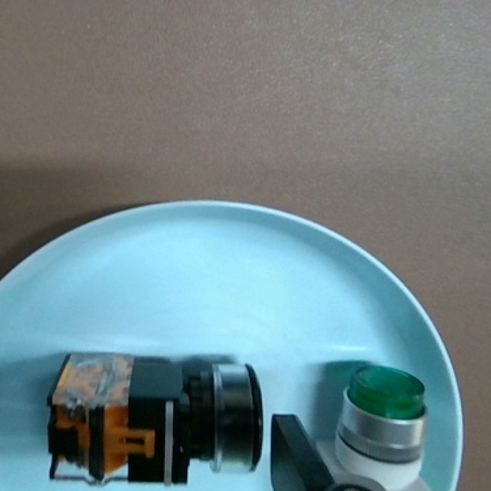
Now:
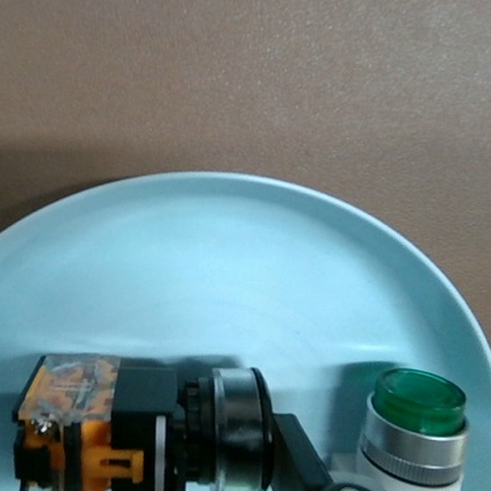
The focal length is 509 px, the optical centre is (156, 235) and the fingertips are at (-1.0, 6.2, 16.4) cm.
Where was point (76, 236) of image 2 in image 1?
[97, 253]
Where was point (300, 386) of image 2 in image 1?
[287, 381]
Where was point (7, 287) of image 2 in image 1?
[38, 296]
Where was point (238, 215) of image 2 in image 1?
[234, 236]
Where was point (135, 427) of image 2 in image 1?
[148, 410]
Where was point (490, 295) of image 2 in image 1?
[449, 303]
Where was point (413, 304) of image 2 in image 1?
[382, 311]
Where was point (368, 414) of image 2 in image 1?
[344, 404]
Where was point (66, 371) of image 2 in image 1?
[88, 366]
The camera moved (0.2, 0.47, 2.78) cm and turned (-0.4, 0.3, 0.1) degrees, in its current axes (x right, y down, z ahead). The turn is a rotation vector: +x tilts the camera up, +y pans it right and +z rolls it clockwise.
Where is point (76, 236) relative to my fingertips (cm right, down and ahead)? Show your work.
Match in image 1: (97, 253)
Lens distortion: small
Without the rotation = (97, 253) rotated by (0.4, -0.3, -0.1) degrees = (94, 250)
Disparity in x = 94 - 76 = 18 px
Pixels from centre = 94 - 156 = -62 px
Depth = (focal length * move right - pixels from centre * move ahead) / disparity = (509 * 0.2 - (-62) * 2.78) / 18 = (101.8 - (-172.36)) / 18 = 274.16 / 18 = 15.2 cm
Right of the camera = (x - centre x) * depth / focal length = (76 - 156) * 15.2 / 509 = -2.4 cm
Down from the camera = (y - centre y) * depth / focal length = (236 - 235) * 15.2 / 509 = 0.0 cm
From the fingertips = (right, down, depth) - fingertips = (-2.4, 0.0, 15.2) - (-1.0, 6.2, 16.4) = (-1.4, -6.2, -1.2) cm
Between the fingers? no
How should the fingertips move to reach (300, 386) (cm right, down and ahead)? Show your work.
Match in image 1: (287, 381)
Lens distortion: small
Without the rotation = (287, 381) rotated by (0.4, -0.3, -0.1) degrees = (284, 377)
Disparity in x = 284 - 300 = -16 px
Pixels from centre = 284 - 156 = 128 px
Depth = (focal length * move right - pixels from centre * move ahead) / disparity = (509 * 0.2 - 128 * 2.78) / (-16) = (101.8 - 355.84) / (-16) = -254.04 / (-16) = 15.9 cm
Right of the camera = (x - centre x) * depth / focal length = (300 - 156) * 15.9 / 509 = 4.5 cm
Down from the camera = (y - centre y) * depth / focal length = (386 - 235) * 15.9 / 509 = 4.7 cm
From the fingertips = (right, down, depth) - fingertips = (4.5, 4.7, 15.9) - (-1.0, 6.2, 16.4) = (5.5, -1.5, -0.5) cm
Between the fingers? no
